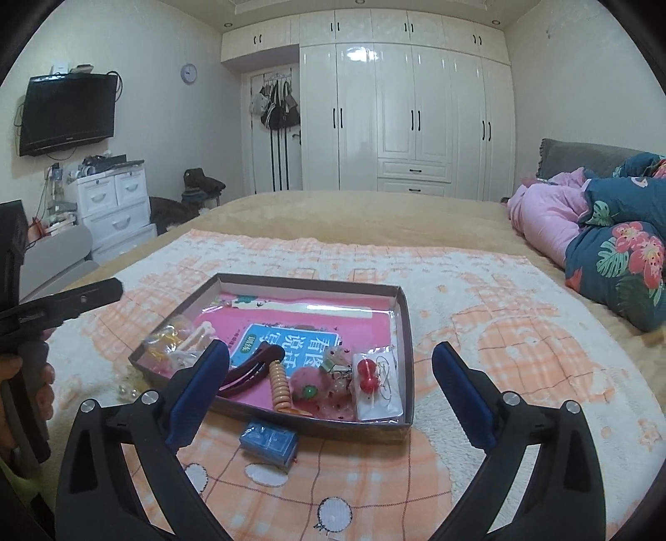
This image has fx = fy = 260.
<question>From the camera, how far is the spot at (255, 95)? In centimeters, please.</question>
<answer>About 270.3 cm</answer>
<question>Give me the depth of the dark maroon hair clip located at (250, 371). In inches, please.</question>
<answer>About 9.4 in</answer>
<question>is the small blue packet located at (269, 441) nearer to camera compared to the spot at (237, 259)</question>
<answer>Yes</answer>
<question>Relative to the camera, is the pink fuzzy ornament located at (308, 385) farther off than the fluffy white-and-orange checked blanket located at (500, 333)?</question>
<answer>No</answer>
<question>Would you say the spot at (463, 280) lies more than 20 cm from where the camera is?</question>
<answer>Yes</answer>
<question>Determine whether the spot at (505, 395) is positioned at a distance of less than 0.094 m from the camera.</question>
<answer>Yes</answer>
